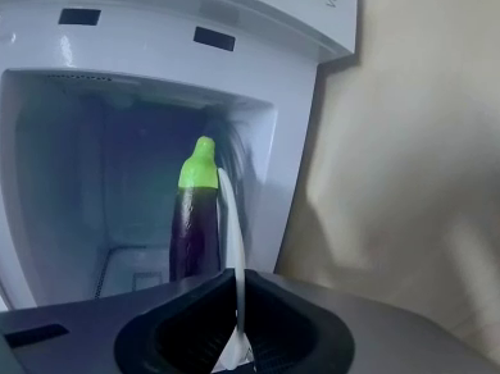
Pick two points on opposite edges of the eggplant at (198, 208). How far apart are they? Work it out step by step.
Real size ≈ 3.0 cm
Opposite edges: (175, 208), (216, 208)
Size in the image = 216 - 175 = 41 px
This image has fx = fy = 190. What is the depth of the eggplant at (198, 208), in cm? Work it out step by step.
Distance from the camera = focal length × real size / size in the image = 190 × 3.0 / 41 = 13.9 cm
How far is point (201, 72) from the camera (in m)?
0.108
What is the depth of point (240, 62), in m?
0.114
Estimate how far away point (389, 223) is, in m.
0.099
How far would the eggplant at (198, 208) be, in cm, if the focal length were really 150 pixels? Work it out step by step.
Distance from the camera = focal length × real size / size in the image = 150 × 3.0 / 41 = 11.0 cm
